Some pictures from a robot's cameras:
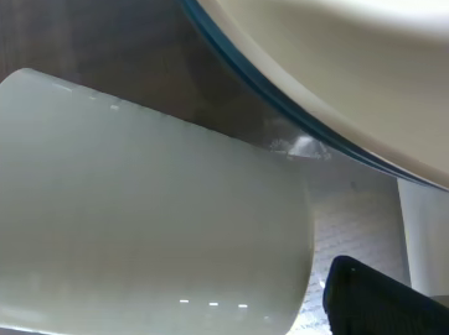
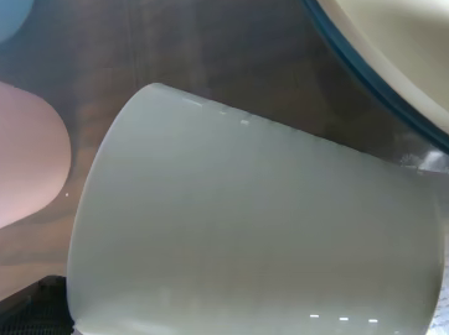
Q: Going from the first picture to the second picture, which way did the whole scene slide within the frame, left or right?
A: right
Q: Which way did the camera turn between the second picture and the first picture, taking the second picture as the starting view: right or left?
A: right
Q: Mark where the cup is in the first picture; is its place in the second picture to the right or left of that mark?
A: right
